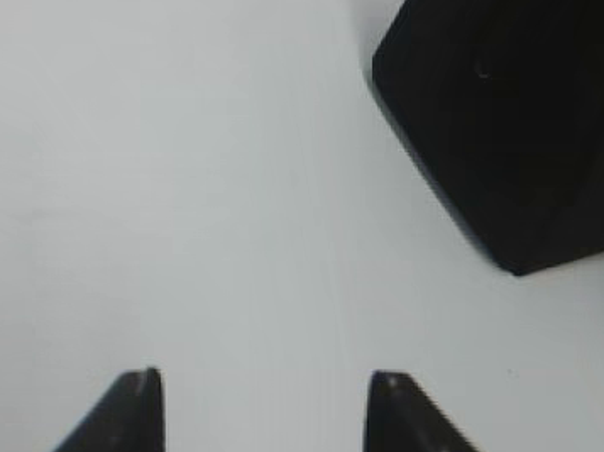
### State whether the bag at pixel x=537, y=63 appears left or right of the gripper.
right

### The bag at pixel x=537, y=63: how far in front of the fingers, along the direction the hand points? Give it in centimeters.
22 cm

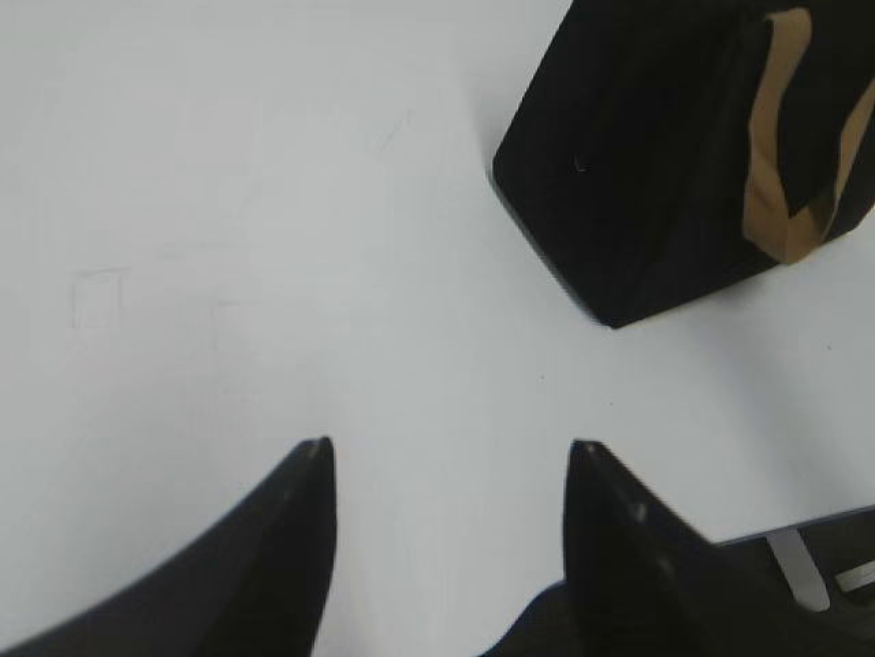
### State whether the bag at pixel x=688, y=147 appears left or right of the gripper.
right

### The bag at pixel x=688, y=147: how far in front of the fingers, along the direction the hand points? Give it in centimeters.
20 cm

